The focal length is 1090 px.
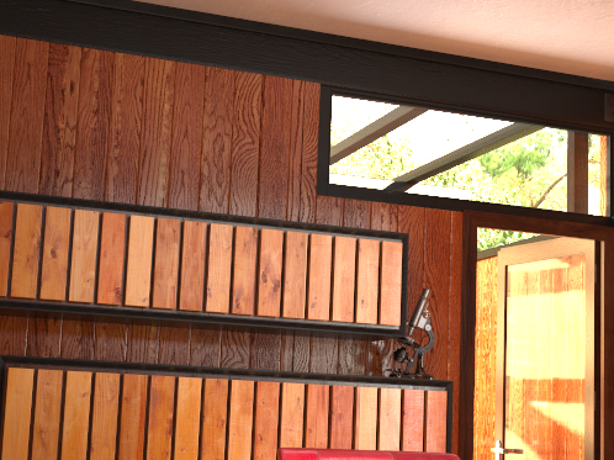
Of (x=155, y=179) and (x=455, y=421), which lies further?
(x=455, y=421)

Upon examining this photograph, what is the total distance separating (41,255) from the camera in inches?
143

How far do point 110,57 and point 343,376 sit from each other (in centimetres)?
147

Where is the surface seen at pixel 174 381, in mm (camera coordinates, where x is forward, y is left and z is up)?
(3695, 451, -516)

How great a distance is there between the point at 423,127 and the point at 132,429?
1795 millimetres

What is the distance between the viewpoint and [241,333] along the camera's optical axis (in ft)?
13.6

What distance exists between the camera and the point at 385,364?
4319mm

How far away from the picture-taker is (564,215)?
15.5 ft

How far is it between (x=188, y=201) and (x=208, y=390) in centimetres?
78

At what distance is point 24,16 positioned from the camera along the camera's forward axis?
13.2 ft

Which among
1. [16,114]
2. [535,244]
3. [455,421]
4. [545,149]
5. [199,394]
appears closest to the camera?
[199,394]

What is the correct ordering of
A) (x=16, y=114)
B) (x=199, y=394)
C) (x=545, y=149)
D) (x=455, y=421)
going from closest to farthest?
(x=199, y=394) → (x=16, y=114) → (x=455, y=421) → (x=545, y=149)

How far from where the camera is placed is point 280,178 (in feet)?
14.1

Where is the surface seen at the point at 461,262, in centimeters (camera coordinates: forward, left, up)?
(451, -64, -13)

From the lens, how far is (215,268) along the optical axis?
3806mm

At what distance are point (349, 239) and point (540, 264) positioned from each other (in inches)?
57.7

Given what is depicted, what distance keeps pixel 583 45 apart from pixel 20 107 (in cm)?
222

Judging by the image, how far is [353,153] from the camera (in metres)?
4.43

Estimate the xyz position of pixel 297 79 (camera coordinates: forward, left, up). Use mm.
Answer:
(4373, 37, 597)

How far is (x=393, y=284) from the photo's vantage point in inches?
159

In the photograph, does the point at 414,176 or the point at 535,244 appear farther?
the point at 535,244

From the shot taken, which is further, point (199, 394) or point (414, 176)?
point (414, 176)

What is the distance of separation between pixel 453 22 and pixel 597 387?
1.70 metres
